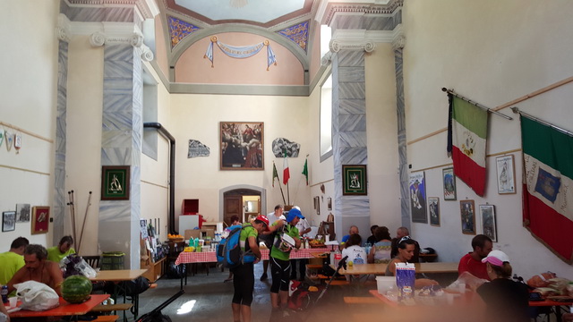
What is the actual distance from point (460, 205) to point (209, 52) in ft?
37.3

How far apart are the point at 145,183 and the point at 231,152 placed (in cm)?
469

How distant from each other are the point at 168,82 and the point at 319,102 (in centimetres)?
553

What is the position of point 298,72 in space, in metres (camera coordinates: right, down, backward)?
(0.46, -3.42, -16.61)

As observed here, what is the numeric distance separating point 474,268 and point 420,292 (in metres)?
1.45

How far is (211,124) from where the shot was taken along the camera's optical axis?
16.0 meters

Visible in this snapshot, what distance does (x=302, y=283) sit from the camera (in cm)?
732

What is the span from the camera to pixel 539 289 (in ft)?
15.8

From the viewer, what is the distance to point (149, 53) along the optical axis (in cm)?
1098

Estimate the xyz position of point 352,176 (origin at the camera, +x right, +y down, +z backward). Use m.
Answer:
(1.59, 0.38, -10.47)

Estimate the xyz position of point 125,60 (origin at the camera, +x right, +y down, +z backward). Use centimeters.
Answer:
(-370, -232, -997)

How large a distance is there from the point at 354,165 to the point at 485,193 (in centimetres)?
384

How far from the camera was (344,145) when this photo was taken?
10.5 m

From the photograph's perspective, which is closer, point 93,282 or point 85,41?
point 93,282

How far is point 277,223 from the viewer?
7.19 meters

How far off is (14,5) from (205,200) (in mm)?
9278

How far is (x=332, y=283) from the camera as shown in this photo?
7.41m

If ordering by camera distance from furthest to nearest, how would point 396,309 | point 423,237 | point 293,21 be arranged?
point 293,21, point 423,237, point 396,309

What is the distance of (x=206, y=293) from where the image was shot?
9.48 metres

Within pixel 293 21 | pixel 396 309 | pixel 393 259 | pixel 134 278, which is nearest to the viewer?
pixel 396 309

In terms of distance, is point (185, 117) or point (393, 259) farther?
point (185, 117)

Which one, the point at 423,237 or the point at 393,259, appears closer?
the point at 393,259

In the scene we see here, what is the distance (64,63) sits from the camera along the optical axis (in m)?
9.70
